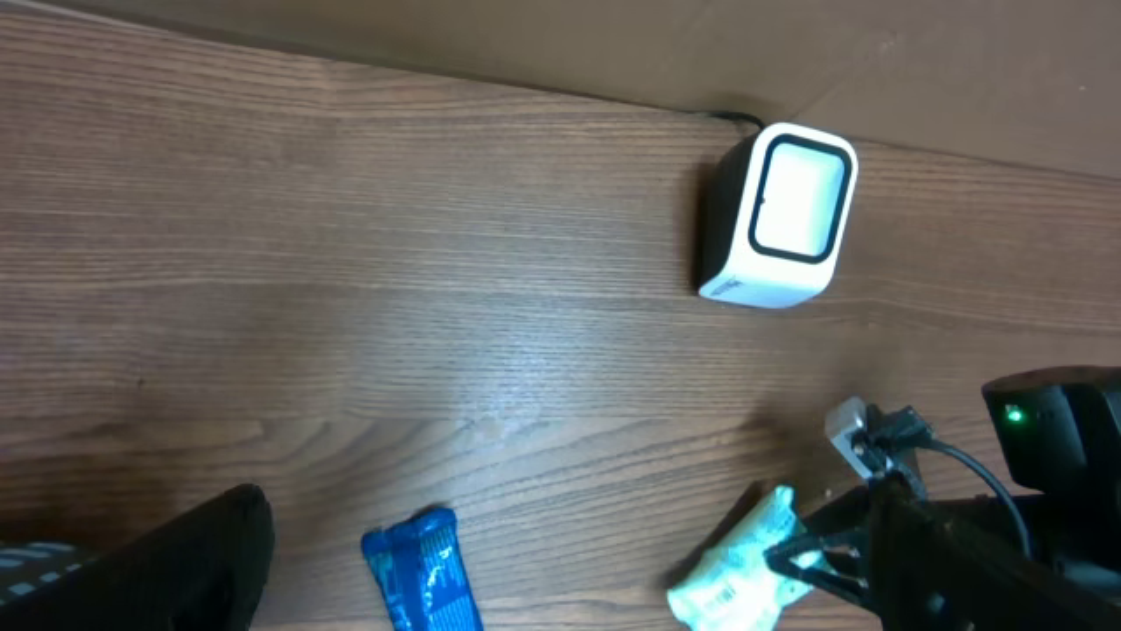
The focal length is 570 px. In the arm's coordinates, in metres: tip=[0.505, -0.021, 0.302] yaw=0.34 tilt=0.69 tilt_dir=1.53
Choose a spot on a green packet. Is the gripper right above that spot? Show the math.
Green packet: at (733, 595)
Spot straight below the gripper: (426, 442)
Error right in the image ≈ 0.212 m
Error up in the image ≈ -0.103 m
Image right, in the arm's axes = (cos(yaw), sin(yaw)) = (cos(0.34), sin(0.34)) = (0.943, 0.333)
Image up, in the arm's axes = (-sin(yaw), cos(yaw)) = (-0.333, 0.943)
Move = error right * image right + error up * image up = 0.212 * (0.943, 0.333) + (-0.103) * (-0.333, 0.943) = (0.234, -0.027) m
New position = tip + move = (0.505, -0.021) + (0.234, -0.027) = (0.739, -0.048) m
Length of the move = sqrt(0.234^2 + (-0.027)^2) = 0.236 m
Lined up (within 0.02 m)? 0.236 >= 0.02, so no
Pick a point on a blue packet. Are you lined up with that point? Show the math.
Blue packet: at (410, 553)
Spot straight below the gripper: (426, 442)
Error right in the image ≈ -0.007 m
Error up in the image ≈ -0.068 m
Image right, in the arm's axes = (cos(yaw), sin(yaw)) = (cos(0.34), sin(0.34)) = (0.943, 0.333)
Image up, in the arm's axes = (-sin(yaw), cos(yaw)) = (-0.333, 0.943)
Move = error right * image right + error up * image up = -0.007 * (0.943, 0.333) + (-0.068) * (-0.333, 0.943) = (0.016, -0.066) m
New position = tip + move = (0.505, -0.021) + (0.016, -0.066) = (0.521, -0.087) m
Length of the move = sqrt(0.016^2 + (-0.066)^2) = 0.068 m
Lined up (within 0.02 m)? 0.068 >= 0.02, so no
